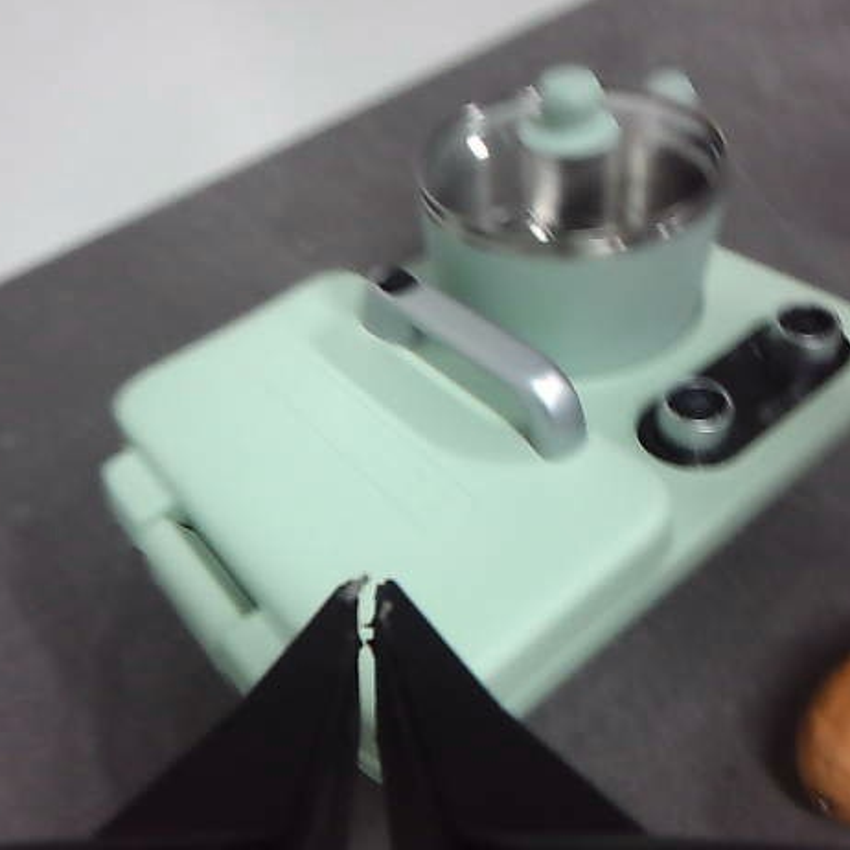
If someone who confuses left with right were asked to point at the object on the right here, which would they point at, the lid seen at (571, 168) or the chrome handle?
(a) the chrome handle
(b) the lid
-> (a) the chrome handle
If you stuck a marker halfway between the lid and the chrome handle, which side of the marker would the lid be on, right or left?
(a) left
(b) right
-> (b) right
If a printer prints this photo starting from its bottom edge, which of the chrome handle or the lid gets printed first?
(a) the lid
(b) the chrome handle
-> (b) the chrome handle
